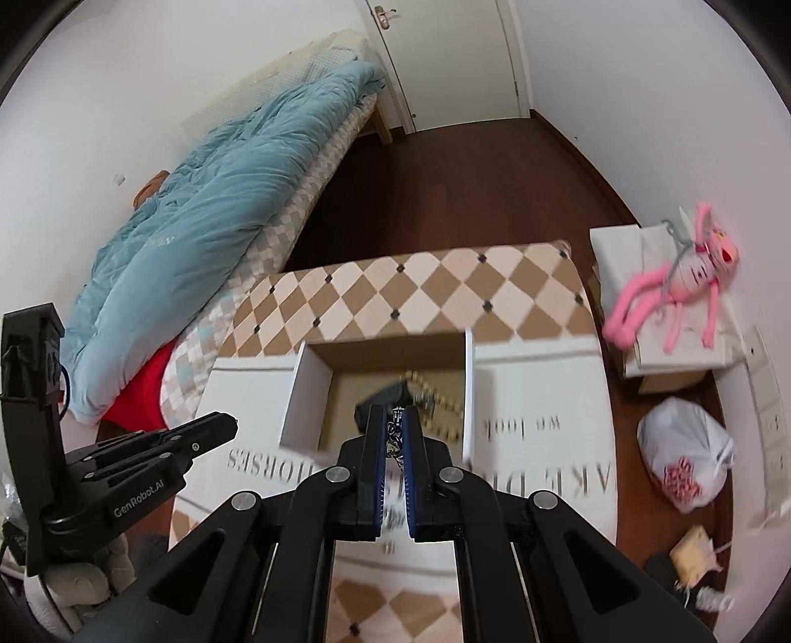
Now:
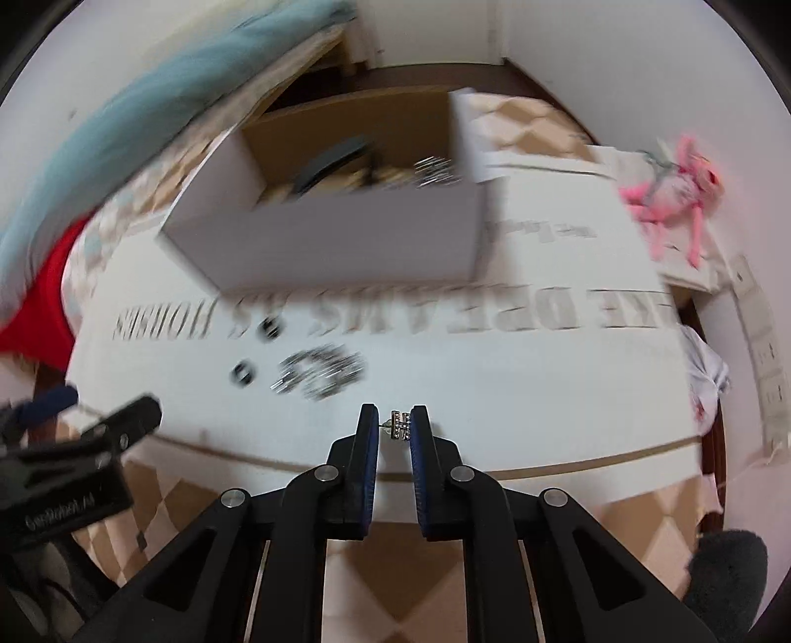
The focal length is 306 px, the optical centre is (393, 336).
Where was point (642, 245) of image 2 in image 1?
[604, 421]
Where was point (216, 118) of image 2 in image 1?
[270, 241]
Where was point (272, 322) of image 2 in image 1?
hidden
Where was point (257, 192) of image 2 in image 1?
[328, 380]
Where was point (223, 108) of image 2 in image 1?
[276, 228]
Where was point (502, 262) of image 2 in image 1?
[488, 456]
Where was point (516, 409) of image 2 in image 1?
hidden
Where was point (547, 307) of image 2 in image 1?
[510, 487]
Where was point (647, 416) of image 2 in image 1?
hidden
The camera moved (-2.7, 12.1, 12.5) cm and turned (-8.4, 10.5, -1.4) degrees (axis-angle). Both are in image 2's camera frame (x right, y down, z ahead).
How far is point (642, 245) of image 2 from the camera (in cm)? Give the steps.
Match in image 1: (604, 421)
Lens distortion: too large to triangulate
Estimated depth ≈ 16.6 cm
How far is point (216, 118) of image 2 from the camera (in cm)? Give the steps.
Match in image 1: (270, 241)
Lens distortion: too large to triangulate
Estimated depth ≈ 41.4 cm
